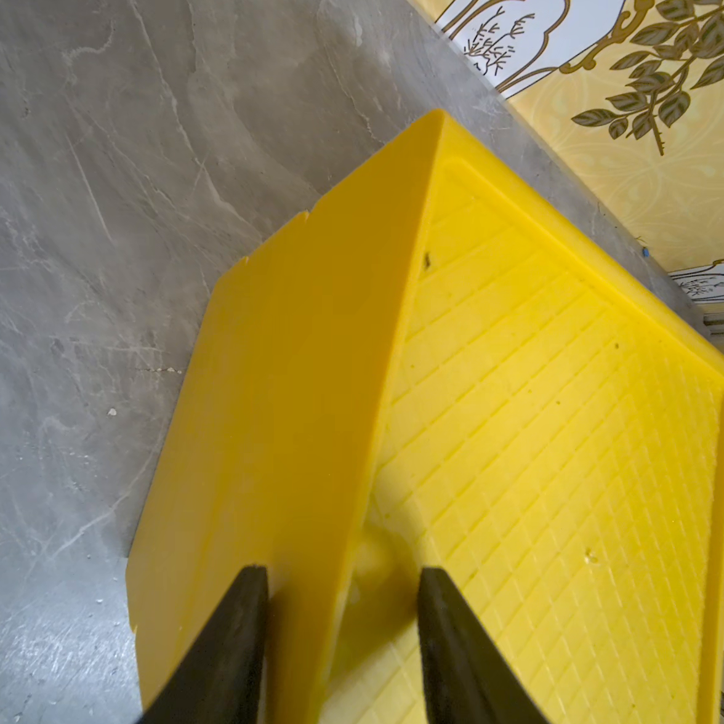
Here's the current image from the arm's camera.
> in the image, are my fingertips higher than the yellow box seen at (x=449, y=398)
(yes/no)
No.
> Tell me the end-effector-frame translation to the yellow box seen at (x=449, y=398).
Right by 2.8 cm, up by 3.4 cm and forward by 2.4 cm.
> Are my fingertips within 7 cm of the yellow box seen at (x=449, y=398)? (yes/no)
Yes.
